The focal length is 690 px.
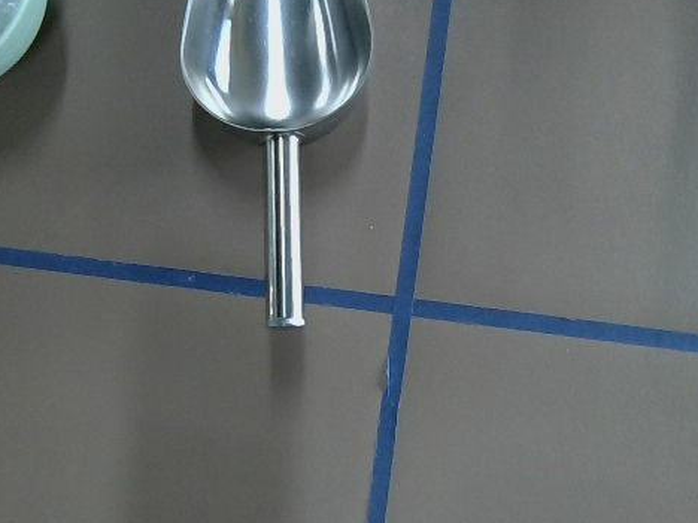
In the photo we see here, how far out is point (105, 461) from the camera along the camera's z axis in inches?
14.61

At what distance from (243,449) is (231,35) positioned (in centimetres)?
22.1

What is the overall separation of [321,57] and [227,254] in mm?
116

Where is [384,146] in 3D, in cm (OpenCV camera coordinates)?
(1.9, -6.3, 38.4)

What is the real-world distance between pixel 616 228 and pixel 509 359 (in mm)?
92

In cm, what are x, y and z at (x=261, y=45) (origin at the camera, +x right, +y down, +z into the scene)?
(-4.6, -11.3, 36.5)

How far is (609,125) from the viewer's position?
1.257ft

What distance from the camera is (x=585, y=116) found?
0.384 meters

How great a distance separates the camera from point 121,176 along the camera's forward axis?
0.384 meters

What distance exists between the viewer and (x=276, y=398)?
0.373 meters

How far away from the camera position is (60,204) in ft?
1.257

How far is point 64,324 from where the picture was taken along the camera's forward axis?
37.8 centimetres

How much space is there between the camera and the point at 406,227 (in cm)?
38.0

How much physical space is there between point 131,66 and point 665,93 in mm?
295

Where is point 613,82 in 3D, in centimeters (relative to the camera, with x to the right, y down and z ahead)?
(14.5, -9.8, 38.5)

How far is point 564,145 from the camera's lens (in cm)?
38.3

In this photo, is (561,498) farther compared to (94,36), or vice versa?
(94,36)

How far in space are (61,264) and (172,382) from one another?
9.1cm

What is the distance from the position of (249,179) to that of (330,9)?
9.9 centimetres
